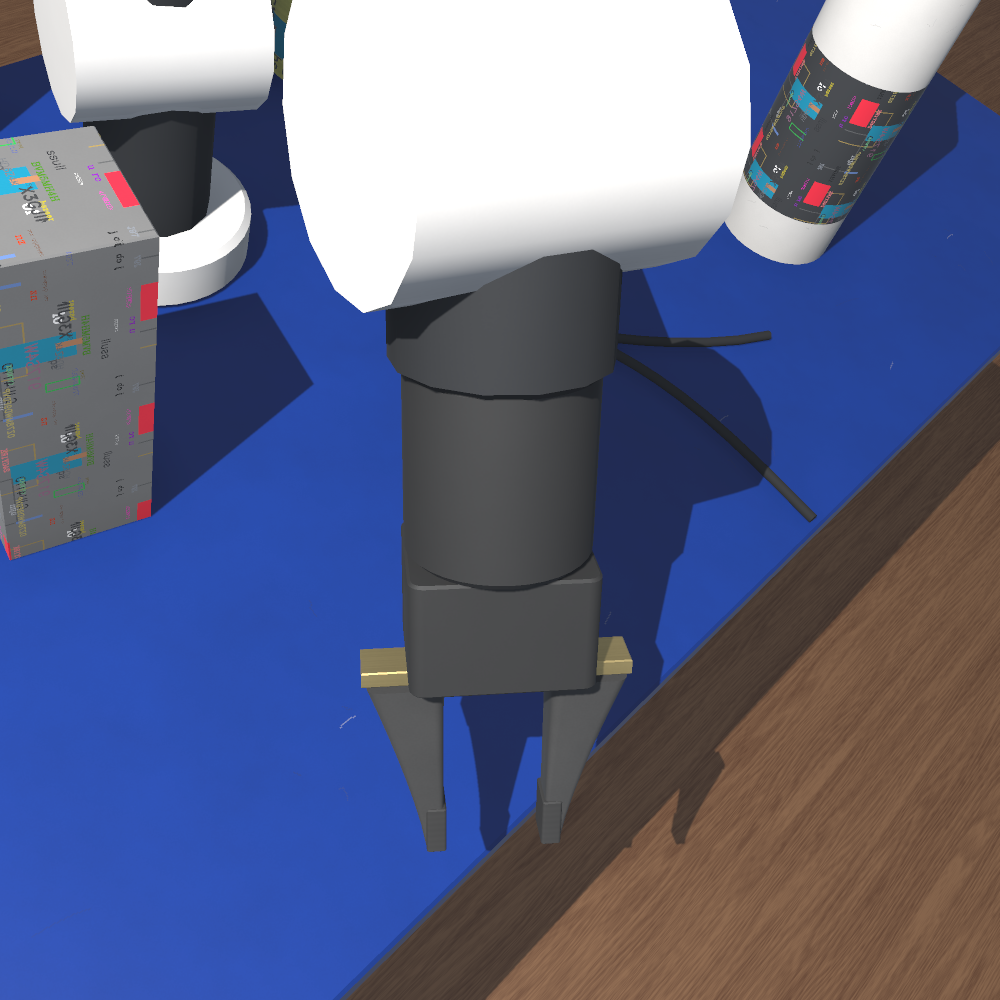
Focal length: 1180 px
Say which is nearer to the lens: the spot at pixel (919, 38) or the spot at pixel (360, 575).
The spot at pixel (360, 575)

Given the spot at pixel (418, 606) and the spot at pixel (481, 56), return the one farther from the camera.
The spot at pixel (418, 606)

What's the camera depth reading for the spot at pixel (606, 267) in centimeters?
33.8 cm

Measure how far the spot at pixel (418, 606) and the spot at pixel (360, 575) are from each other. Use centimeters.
26.6 cm

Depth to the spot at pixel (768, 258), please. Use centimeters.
89.5 cm

